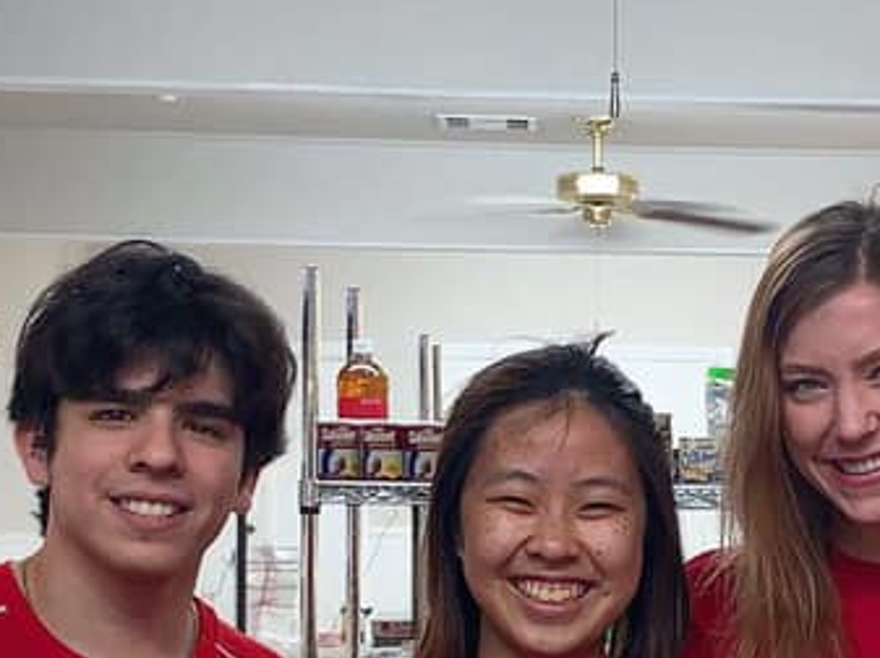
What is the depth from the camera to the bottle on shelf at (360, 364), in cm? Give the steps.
Opposite edges: (354, 288), (353, 422)
Actual span across the view: about 32.2 cm
Span in pixels = sqrt((354 - 353)^2 + (422 - 288)^2) = 134 px
Focal length: about 2330 px
Distance from the camera = focal length * actual span / span in pixels = 2330 * 32.2 / 134 = 559.9 cm
